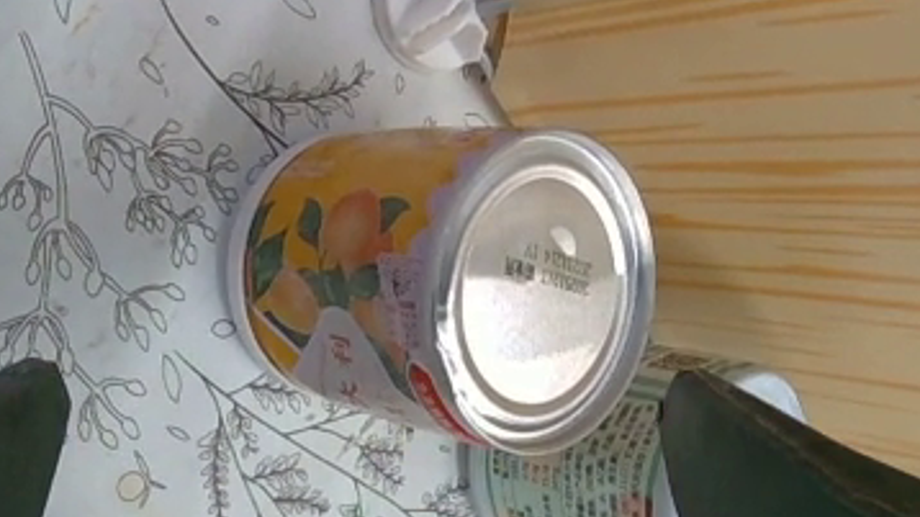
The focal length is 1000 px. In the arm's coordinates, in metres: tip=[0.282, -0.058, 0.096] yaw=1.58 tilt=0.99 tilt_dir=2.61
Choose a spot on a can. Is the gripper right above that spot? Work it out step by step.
Can: at (453, 281)
Going straight down, the gripper lands at: (104, 323)
Gap right in the picture ≈ 0.034 m
Gap up in the picture ≈ 0.013 m
Picture right, in the arm's axes = (cos(yaw), sin(yaw)) = (cos(1.58), sin(1.58)) = (-0.009, 1.000)
Picture up, in the arm's axes = (-sin(yaw), cos(yaw)) = (-1.000, -0.009)
Move = gap right × picture right + gap up × picture up = 0.034 × (-0.009, 1.000) + 0.013 × (-1.000, -0.009) = (-0.013, 0.034) m
Target = tip + move = (0.282, -0.058) + (-0.013, 0.034) = (0.269, -0.024) m
Distance to move = √((-0.013)² + 0.034²) = 0.036 m
Lined up (within 0.02 m)? 0.036 ≥ 0.02, so no
